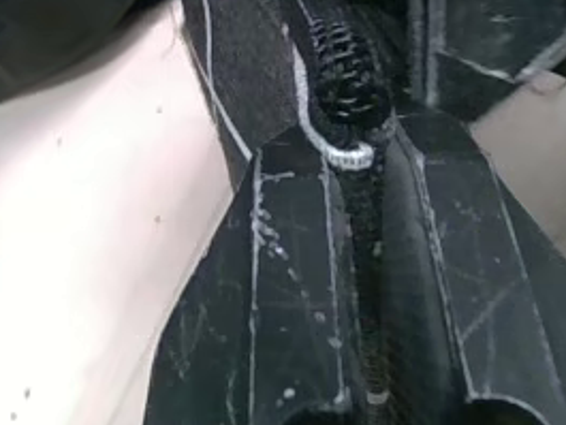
Which would the camera see as farther away: the spot at [26, 163] or the spot at [349, 203]? the spot at [26, 163]
Which would the camera see as farther away: the spot at [449, 310] or the spot at [327, 122]? the spot at [327, 122]
Is the gap between the camera and the zipper track at [340, 75] smaller than 20 centimeters? Write 1 for yes and 0 for no. 1
I'd like the distance from the camera to the spot at [483, 174]. Answer in cm. 7.4 centimeters
What distance is the spot at [287, 214] from the camera at, in cm? 7.1 centimeters
Range to the spot at [379, 112], in cm? 8.4 centimeters
